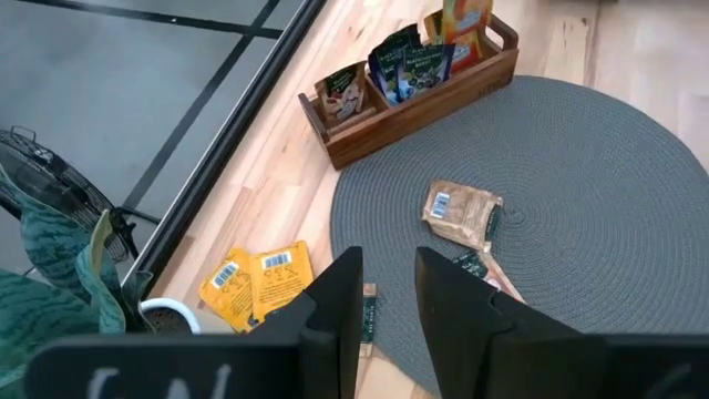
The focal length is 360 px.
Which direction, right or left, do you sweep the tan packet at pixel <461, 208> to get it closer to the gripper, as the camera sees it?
left

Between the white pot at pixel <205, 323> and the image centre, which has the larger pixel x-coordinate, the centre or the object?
the centre

